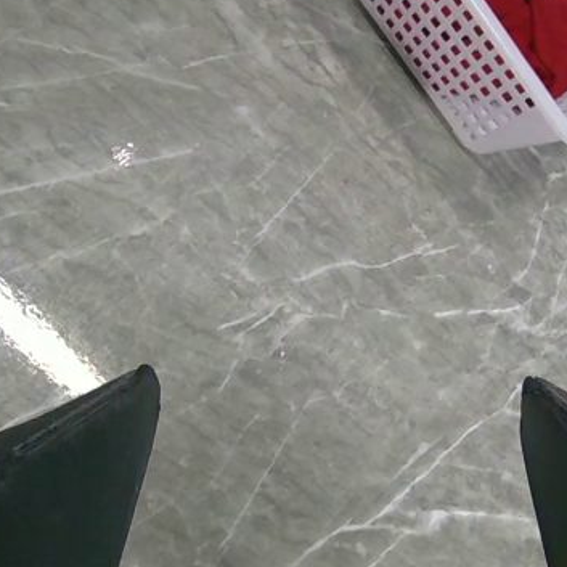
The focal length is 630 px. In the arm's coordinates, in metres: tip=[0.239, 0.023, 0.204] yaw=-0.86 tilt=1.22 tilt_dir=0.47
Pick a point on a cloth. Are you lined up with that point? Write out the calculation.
Cloth: pixel (551, 24)
Spot straight below the gripper: (134, 434)
Error right in the picture ~ 0.267 m
Error up in the picture ~ 0.323 m
Picture right, in the arm's axes = (cos(yaw), sin(yaw)) = (cos(-0.86), sin(-0.86)) = (0.652, -0.758)
Picture up, in the arm's axes = (-sin(yaw), cos(yaw)) = (0.758, 0.652)
Move = error right * picture right + error up * picture up = 0.267 * (0.652, -0.758) + 0.323 * (0.758, 0.652) = (0.419, 0.008) m
Target = tip + move = (0.239, 0.023) + (0.419, 0.008) = (0.658, 0.031) m
Distance to move = sqrt(0.419**2 + 0.008**2) = 0.419 m
Lined up (within 0.02 m)? 0.419 >= 0.02, so no
